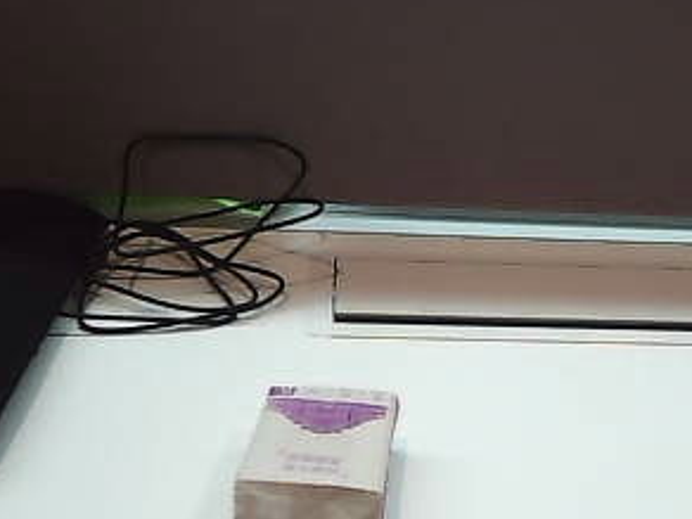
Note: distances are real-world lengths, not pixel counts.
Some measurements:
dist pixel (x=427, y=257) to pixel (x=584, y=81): 14.3 cm
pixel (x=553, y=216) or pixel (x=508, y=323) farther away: pixel (x=553, y=216)
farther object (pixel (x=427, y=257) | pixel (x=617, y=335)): pixel (x=427, y=257)
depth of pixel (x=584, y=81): 65.8 cm
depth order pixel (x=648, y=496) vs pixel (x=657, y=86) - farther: pixel (x=657, y=86)
